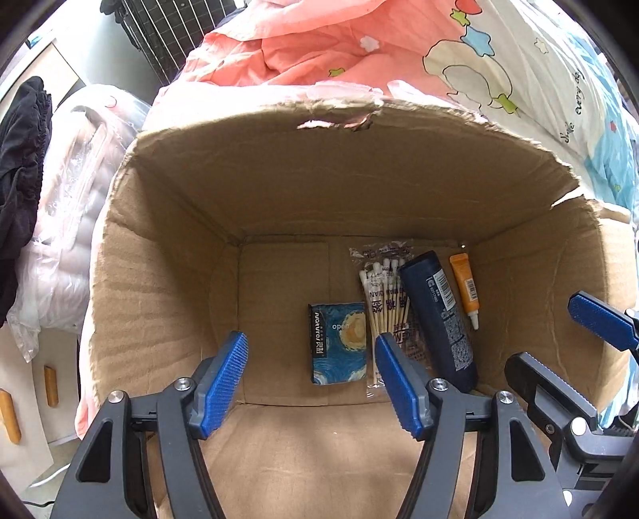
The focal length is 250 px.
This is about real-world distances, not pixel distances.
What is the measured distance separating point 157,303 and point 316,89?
0.795 ft

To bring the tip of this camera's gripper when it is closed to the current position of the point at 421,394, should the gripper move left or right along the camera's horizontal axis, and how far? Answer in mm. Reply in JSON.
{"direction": "right", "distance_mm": 37}

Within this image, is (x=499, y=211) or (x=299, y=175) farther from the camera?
(x=499, y=211)

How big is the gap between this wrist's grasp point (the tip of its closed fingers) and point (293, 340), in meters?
0.077

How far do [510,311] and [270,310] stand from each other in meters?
0.210

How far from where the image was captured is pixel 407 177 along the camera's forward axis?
11.5cm

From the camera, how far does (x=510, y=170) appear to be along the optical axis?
0.301 ft

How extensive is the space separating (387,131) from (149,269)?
0.118 metres

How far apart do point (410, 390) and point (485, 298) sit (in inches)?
6.99

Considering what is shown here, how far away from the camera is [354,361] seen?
0.595 feet

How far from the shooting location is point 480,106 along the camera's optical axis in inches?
10.46

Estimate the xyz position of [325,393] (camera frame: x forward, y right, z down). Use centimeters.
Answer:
(19.6, 1.3, 10.5)

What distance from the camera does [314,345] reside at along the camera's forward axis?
180 mm

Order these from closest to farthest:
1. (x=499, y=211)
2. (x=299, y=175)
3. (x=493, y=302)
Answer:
(x=299, y=175)
(x=499, y=211)
(x=493, y=302)

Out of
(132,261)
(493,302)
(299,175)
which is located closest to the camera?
(132,261)

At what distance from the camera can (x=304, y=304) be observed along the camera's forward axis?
20.7 centimetres

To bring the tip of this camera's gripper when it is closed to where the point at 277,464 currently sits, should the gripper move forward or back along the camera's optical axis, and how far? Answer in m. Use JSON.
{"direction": "back", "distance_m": 0.021}

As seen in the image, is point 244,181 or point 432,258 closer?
point 244,181

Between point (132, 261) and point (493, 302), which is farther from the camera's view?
point (493, 302)

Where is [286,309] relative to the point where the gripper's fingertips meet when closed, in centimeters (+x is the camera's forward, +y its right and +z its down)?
(7.6, -2.0, -0.4)

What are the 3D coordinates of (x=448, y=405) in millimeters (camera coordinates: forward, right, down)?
(61, 44, 42)

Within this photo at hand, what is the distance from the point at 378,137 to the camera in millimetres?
87

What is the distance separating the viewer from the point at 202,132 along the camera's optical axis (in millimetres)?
78

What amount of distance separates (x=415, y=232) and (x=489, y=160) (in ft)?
0.366

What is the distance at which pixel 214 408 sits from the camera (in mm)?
70

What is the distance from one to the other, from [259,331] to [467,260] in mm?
208

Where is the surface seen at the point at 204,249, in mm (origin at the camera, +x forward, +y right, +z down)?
(152, -70, -16)
